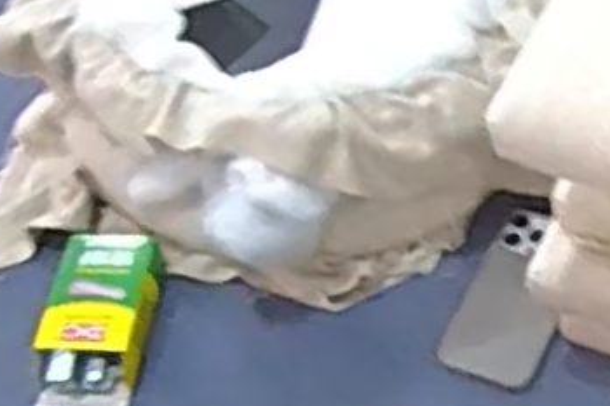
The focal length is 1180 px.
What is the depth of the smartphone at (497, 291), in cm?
95.9
